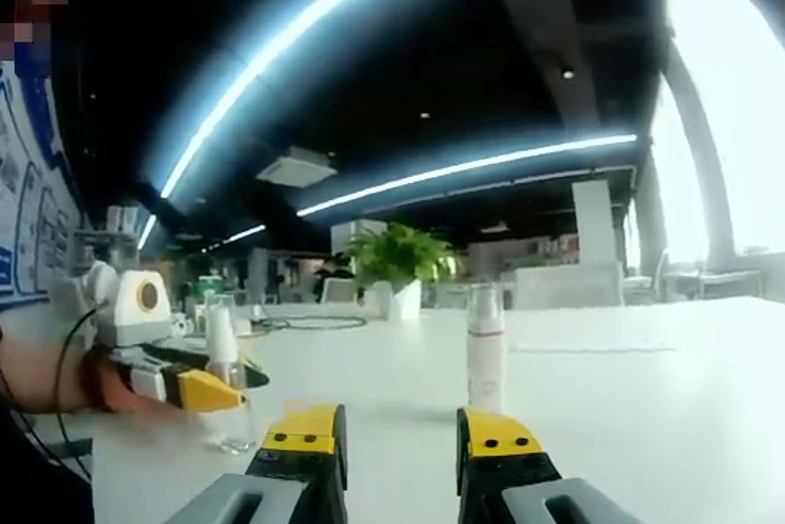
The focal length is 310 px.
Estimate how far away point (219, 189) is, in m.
4.073
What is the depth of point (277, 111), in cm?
273.3
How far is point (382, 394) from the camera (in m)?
0.325
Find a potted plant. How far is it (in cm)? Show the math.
Location: (396, 259)
Edges: (356, 237), (420, 282)
Apparent span = sqrt((420 - 356)^2 + (282 - 237)^2) = 78 px
Real span ≈ 25.4 cm
Depth = focal length * real span / apparent span = 310 * 25.4 / 78 = 100.9 cm
